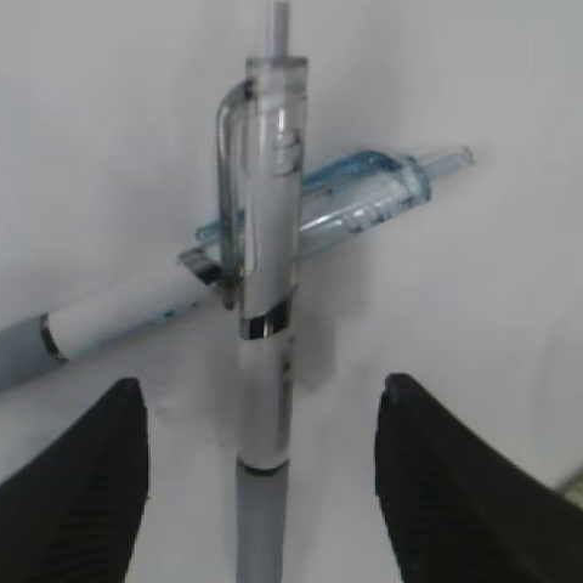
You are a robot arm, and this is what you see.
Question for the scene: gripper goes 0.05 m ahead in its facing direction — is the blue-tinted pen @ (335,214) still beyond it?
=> no
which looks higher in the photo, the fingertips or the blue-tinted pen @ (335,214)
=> the blue-tinted pen @ (335,214)
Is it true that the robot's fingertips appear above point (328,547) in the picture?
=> yes
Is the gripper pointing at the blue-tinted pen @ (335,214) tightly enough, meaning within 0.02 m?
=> no
